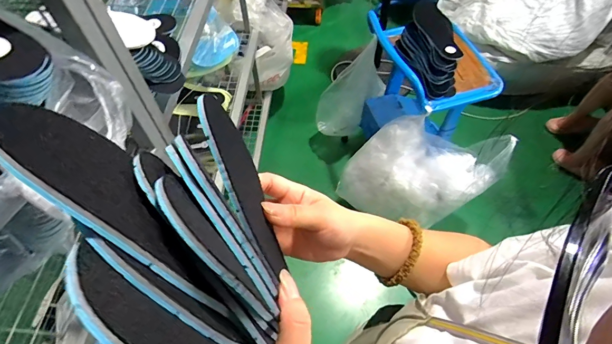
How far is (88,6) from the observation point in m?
0.368

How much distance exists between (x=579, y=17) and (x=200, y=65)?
59.85 inches

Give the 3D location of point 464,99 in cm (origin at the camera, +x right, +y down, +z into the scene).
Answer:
(47.2, -21.7, 106.8)

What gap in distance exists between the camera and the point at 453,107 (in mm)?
1069

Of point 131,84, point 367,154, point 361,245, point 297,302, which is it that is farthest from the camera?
point 367,154

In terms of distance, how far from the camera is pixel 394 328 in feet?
1.046

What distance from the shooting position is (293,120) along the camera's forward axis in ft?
5.563

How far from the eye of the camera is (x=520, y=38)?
4.926 feet

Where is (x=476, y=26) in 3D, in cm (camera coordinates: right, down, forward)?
(71.7, -61.0, 150.3)

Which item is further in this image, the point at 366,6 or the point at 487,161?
the point at 366,6

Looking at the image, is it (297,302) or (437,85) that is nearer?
(297,302)

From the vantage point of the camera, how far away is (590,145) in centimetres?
150.7

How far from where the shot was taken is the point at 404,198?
3.880ft

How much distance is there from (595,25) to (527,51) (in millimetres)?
304

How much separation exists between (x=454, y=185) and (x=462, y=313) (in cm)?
97.7

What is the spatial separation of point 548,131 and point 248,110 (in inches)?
55.39

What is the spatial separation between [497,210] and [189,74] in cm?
126.9

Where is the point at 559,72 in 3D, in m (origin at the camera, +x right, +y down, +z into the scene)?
(1.134, -0.445, 1.600)

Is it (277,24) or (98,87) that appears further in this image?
(277,24)

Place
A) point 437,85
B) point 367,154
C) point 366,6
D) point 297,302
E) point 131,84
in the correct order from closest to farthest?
point 297,302 < point 131,84 < point 437,85 < point 367,154 < point 366,6

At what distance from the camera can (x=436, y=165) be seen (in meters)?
1.191

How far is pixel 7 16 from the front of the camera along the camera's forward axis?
366 millimetres

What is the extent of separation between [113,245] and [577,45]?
1.936 metres
